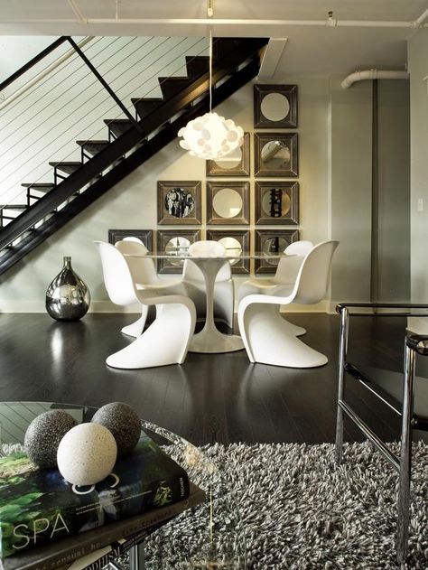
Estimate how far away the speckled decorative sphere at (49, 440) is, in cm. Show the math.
Opposite edges: (64, 410), (37, 466)
True span: about 10.9 cm
Span in the image = sqrt((64 - 37)^2 + (466 - 410)^2) = 62 px
Focal length: about 480 px
Distance = focal length * true span / span in the image = 480 * 10.9 / 62 = 84.4 cm
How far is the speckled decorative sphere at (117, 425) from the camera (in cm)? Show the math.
Opposite edges: (101, 406), (134, 448)
True span: about 9.6 cm
Span in the image = sqrt((134 - 101)^2 + (448 - 406)^2) = 53 px
Distance = focal length * true span / span in the image = 480 * 9.6 / 53 = 86.9 cm
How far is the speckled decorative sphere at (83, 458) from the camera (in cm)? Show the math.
Opposite edges: (86, 422), (86, 486)
True span: about 9.7 cm
Span in the image = 486 - 422 = 64 px
Distance = focal length * true span / span in the image = 480 * 9.7 / 64 = 72.8 cm
